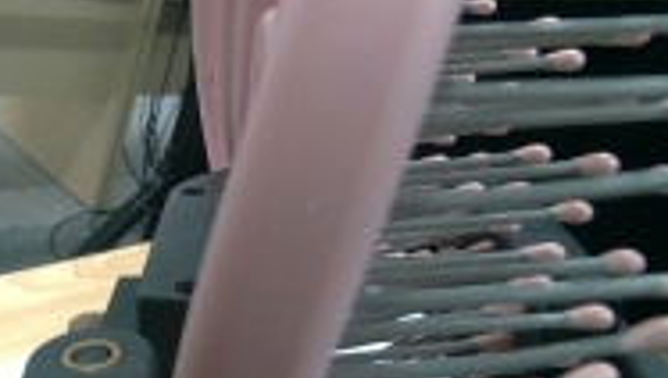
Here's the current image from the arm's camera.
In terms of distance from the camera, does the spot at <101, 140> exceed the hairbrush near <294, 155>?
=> Yes
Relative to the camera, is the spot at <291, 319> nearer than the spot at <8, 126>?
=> Yes
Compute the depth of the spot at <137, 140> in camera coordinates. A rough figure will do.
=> 7 feet
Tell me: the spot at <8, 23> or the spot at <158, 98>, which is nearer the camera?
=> The spot at <8, 23>
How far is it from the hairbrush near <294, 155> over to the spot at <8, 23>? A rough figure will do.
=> 6 feet
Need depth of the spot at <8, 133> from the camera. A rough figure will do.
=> 7 feet
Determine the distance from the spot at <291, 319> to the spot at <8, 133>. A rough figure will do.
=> 8 feet
